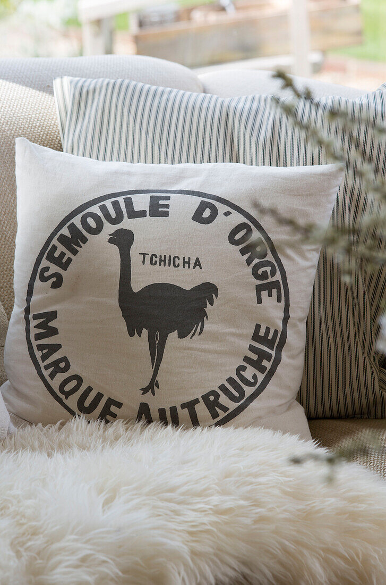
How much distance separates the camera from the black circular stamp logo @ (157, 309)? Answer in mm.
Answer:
1156mm from the camera.
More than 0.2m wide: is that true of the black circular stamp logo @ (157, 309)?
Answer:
Yes
